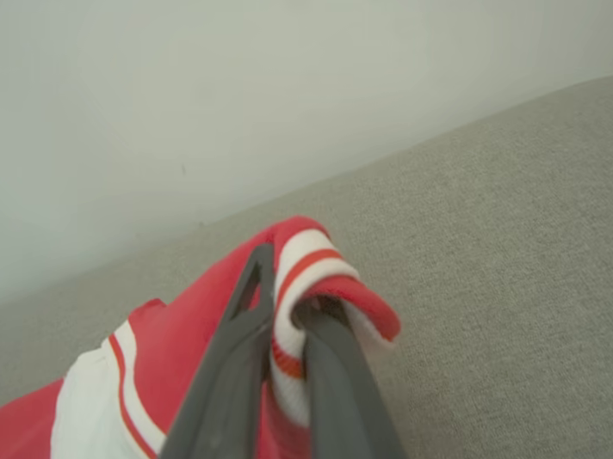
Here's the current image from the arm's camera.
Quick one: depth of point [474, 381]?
8.2 inches.
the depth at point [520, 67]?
18.6 inches.
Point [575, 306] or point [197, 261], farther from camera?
Point [197, 261].
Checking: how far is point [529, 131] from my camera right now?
14.0 inches.
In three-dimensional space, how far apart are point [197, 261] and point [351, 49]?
10.9 inches.
